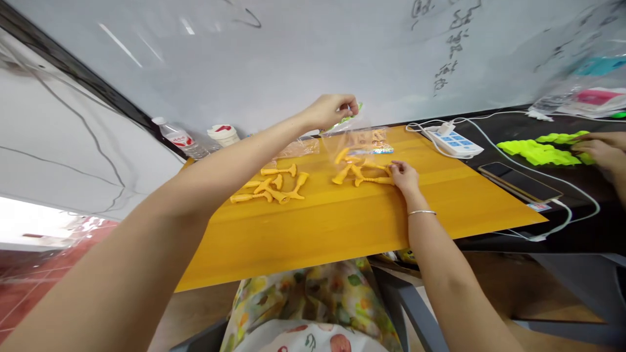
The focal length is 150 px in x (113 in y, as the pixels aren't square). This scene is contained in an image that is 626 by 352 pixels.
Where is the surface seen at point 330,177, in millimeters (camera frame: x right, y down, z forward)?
(57, 5, 504)

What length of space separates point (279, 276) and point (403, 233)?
41.4cm

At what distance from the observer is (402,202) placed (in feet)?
1.326

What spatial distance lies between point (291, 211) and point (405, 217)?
290 millimetres

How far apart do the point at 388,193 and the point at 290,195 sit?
0.281 m

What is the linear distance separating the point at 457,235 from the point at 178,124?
38.45 inches

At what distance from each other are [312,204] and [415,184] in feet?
0.894

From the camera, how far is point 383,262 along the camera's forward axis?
0.735 m

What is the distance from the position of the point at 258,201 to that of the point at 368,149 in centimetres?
43.2

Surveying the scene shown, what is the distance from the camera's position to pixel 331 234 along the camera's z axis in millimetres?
352

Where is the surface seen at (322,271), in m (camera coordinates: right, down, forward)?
(0.028, 0.385, 0.476)

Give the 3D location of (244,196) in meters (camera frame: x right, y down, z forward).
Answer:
(-0.204, 0.082, 0.473)

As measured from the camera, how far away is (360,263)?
55.1cm

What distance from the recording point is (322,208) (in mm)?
406

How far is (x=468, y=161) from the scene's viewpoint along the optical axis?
49.5 centimetres

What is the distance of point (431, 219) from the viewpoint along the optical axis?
12.50 inches

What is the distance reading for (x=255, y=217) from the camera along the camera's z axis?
0.395 meters

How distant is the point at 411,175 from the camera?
1.271 ft
